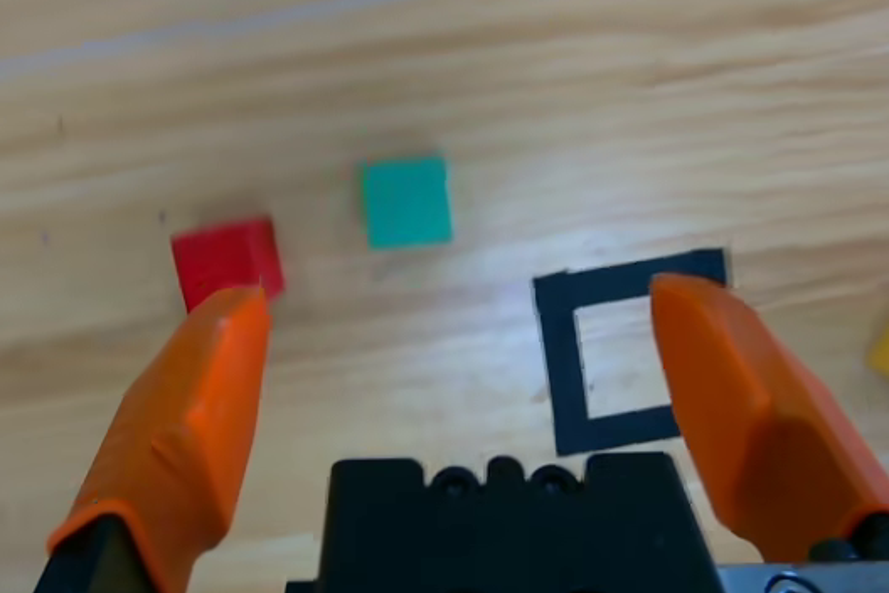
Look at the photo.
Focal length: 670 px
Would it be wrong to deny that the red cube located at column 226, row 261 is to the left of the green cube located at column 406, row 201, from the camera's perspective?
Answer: yes
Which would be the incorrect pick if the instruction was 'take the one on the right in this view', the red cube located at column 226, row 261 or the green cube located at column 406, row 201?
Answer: the red cube
